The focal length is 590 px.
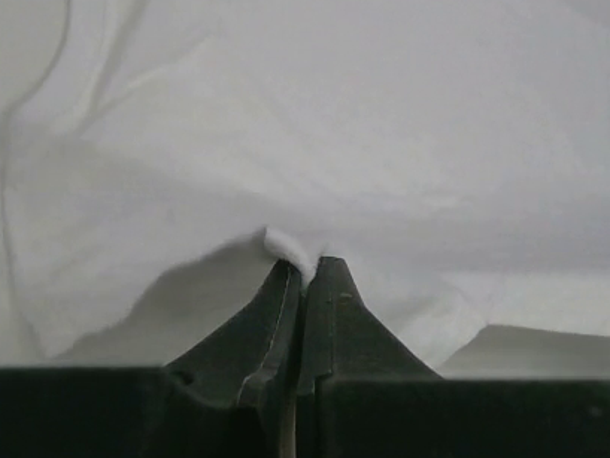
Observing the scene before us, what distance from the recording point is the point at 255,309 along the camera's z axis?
0.348ft

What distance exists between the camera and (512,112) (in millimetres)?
521

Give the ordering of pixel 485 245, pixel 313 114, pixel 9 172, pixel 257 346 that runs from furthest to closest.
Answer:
pixel 485 245
pixel 313 114
pixel 9 172
pixel 257 346

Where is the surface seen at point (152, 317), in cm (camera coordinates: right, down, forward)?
(-8.7, 5.0, 34.4)

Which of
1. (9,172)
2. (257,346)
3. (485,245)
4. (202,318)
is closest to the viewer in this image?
(257,346)

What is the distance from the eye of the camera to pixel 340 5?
44.3 cm

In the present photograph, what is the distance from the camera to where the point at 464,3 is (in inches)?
20.22

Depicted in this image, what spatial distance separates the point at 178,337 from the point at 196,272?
0.040 metres

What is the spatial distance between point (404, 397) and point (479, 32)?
1.773ft

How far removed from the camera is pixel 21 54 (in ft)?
1.082

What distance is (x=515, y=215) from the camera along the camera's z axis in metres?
0.500

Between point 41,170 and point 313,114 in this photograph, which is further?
point 313,114

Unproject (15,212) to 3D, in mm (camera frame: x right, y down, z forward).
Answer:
(-153, -9, 318)

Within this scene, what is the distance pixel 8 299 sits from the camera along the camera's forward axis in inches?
12.23

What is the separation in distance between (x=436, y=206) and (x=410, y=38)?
143 millimetres

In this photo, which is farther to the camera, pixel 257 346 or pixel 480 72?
pixel 480 72

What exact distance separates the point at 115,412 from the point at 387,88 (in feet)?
1.450

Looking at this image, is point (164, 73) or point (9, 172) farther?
point (164, 73)

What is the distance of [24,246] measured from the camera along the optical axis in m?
0.318

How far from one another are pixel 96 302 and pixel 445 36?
35.5cm

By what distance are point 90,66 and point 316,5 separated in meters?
0.176

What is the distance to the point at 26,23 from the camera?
1.092 feet

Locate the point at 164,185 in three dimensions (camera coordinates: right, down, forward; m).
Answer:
(-0.084, -0.026, 0.357)
